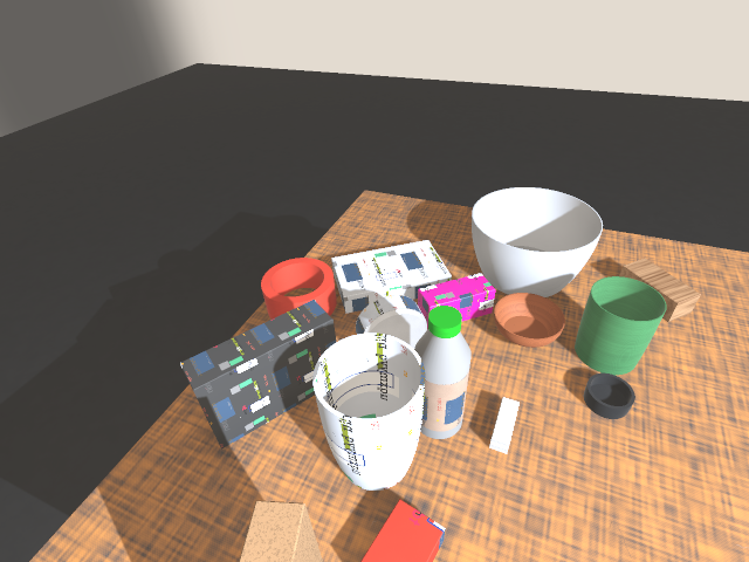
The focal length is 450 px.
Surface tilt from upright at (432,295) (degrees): 89
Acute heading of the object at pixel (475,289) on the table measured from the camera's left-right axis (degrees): 19
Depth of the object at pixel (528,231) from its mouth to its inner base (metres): 0.095
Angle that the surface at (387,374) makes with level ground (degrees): 88
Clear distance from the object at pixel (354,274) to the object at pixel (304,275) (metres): 0.007
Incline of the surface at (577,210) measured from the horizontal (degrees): 85
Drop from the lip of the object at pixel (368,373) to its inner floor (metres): 0.129
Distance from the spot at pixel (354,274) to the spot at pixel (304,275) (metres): 0.077
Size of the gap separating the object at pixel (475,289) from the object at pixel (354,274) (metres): 0.023
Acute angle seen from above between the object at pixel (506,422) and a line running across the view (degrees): 66
